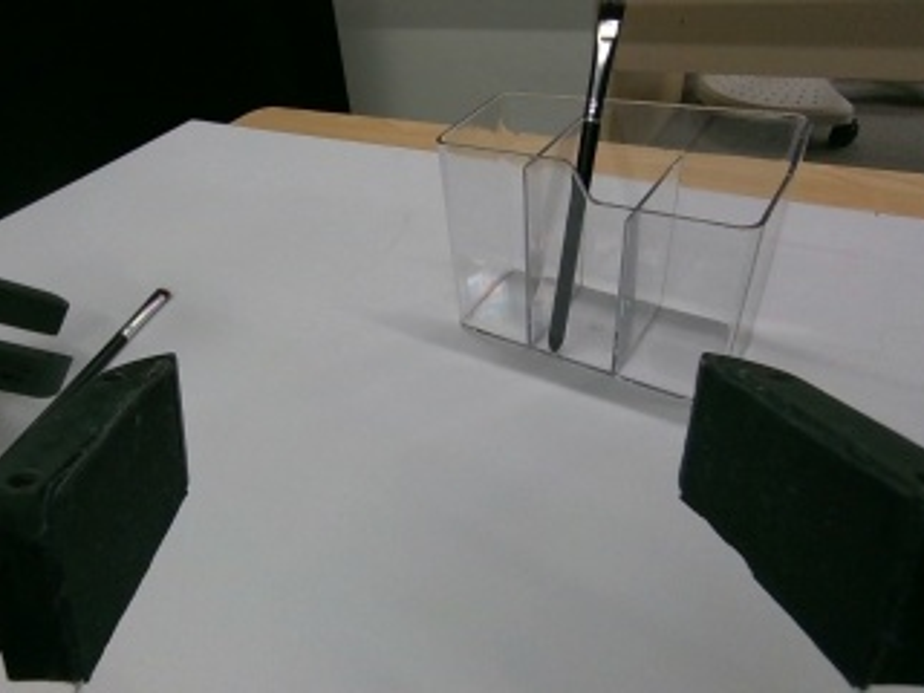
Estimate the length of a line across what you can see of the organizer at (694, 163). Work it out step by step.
True span ≈ 11.5 cm
Opposite edges: (605, 370), (626, 102)
Apparent span = √((626 − 605)² + (370 − 102)²) = 269 px
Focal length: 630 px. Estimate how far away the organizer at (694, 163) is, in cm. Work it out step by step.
Distance from the camera = focal length × true span / apparent span = 630 × 11.5 / 269 = 26.9 cm
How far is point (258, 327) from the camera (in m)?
0.359
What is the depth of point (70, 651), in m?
0.065
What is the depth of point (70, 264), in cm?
46.3
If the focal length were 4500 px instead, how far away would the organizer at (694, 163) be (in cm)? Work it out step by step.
Distance from the camera = focal length × true span / apparent span = 4500 × 11.5 / 269 = 192.4 cm
